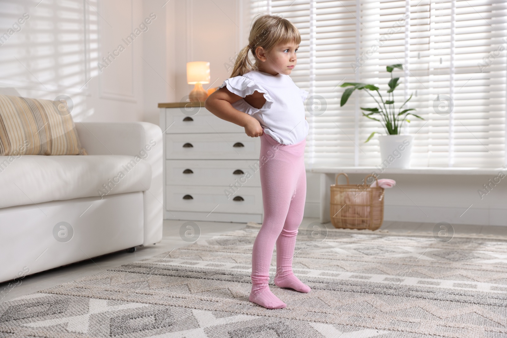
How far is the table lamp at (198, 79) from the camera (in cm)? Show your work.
Opposite edges: (198, 61), (199, 102)
Actual size ≈ 29.9 cm
Apparent size = sqrt((199 - 198)^2 + (102 - 61)^2) = 41 px
Focal length ≈ 440 px
Depth = focal length * actual size / apparent size = 440 * 29.9 / 41 = 320.9 cm
